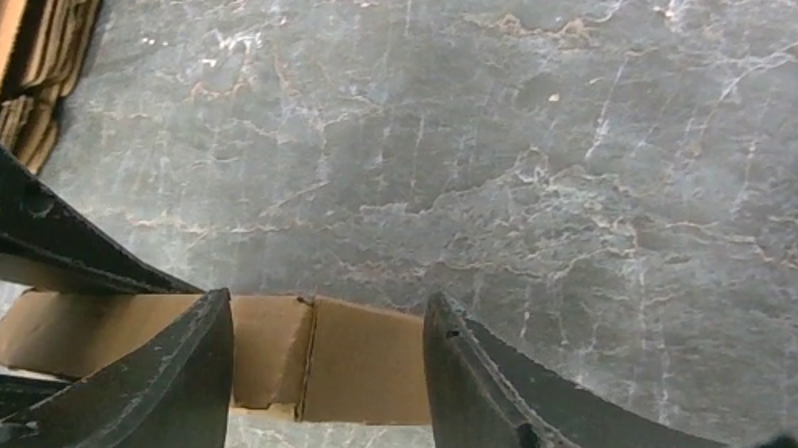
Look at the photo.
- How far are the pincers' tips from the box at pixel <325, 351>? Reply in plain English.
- It measures 10 mm.
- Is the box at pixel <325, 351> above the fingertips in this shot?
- No.
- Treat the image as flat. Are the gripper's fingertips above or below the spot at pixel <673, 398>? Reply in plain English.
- The gripper's fingertips appear above the spot at pixel <673, 398> in the image.
